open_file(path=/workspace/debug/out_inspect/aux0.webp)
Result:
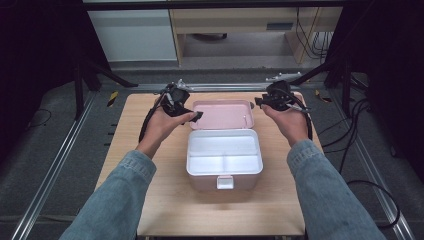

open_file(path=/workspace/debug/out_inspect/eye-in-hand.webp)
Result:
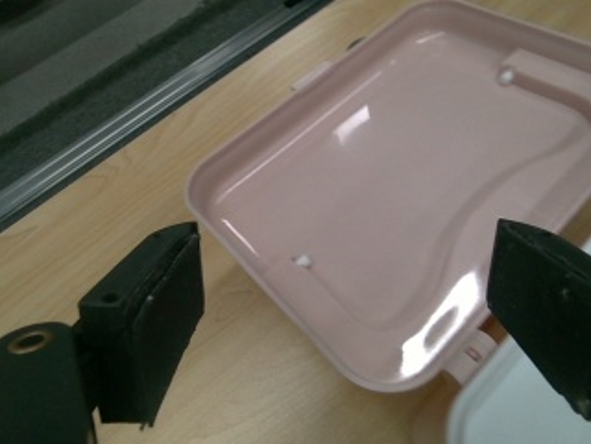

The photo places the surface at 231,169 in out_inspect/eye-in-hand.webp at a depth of 232 mm.
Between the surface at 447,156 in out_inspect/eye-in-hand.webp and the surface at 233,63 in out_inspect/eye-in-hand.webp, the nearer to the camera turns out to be the surface at 447,156 in out_inspect/eye-in-hand.webp.
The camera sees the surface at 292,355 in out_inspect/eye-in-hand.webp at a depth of 269 mm.
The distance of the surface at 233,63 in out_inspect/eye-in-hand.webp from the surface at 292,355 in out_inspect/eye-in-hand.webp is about 1149 mm.
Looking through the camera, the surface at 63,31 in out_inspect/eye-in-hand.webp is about 1402 mm away.
